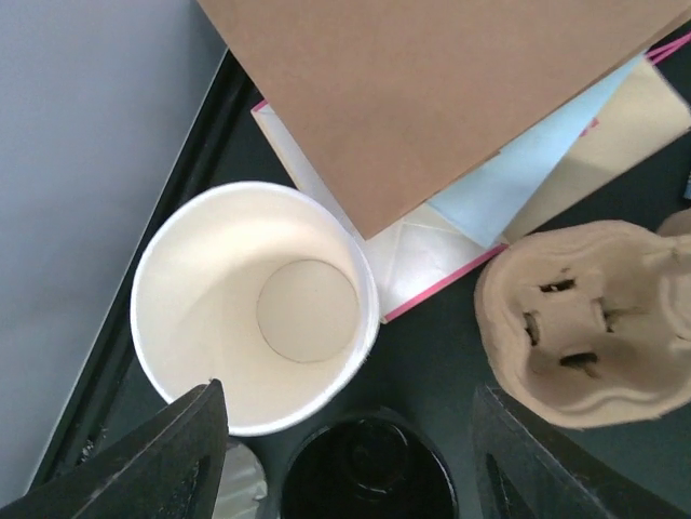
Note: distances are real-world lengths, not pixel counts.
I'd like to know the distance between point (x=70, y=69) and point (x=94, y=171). 7.5 cm
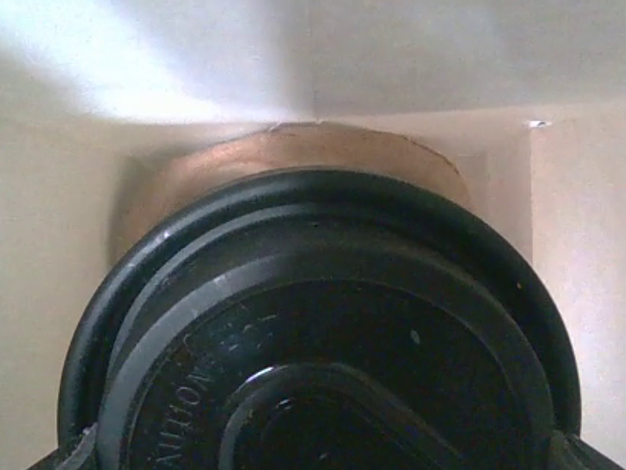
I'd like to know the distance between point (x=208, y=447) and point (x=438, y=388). 3.5 cm
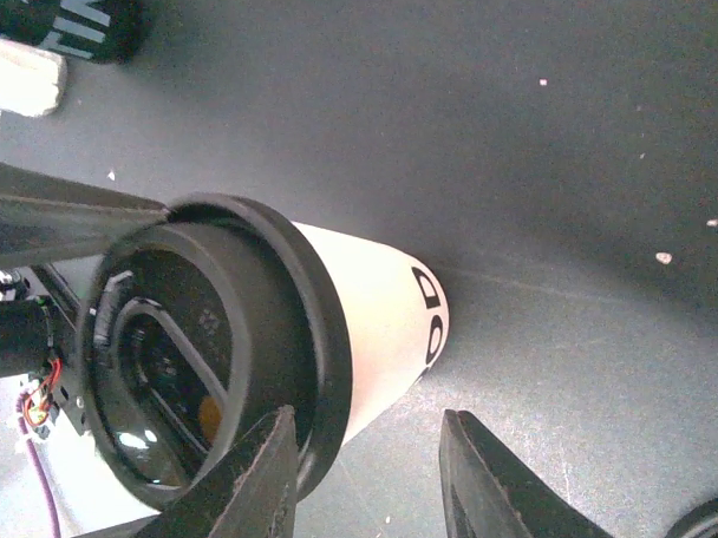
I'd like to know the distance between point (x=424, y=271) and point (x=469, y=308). 2.5 cm
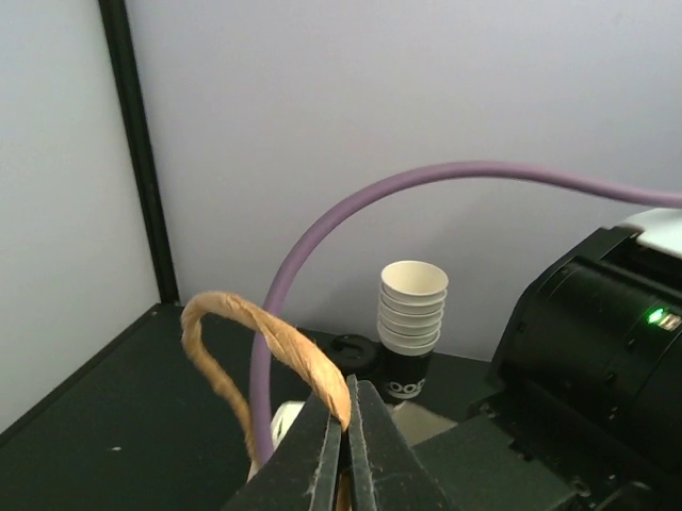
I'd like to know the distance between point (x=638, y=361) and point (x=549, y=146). 52.6 cm
